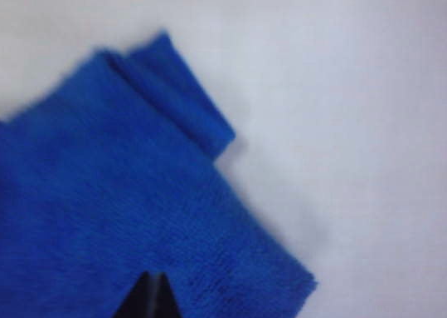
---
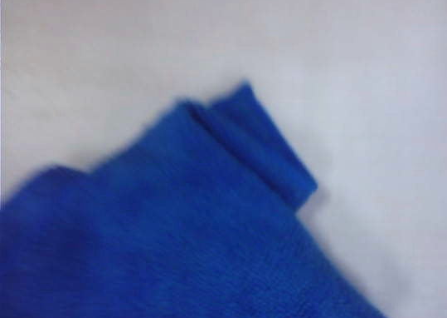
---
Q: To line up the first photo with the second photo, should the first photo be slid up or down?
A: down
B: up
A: A
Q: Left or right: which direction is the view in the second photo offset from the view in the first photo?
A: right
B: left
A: B
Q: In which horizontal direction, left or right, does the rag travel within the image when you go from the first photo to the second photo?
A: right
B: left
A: A
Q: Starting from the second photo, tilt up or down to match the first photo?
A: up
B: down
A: B
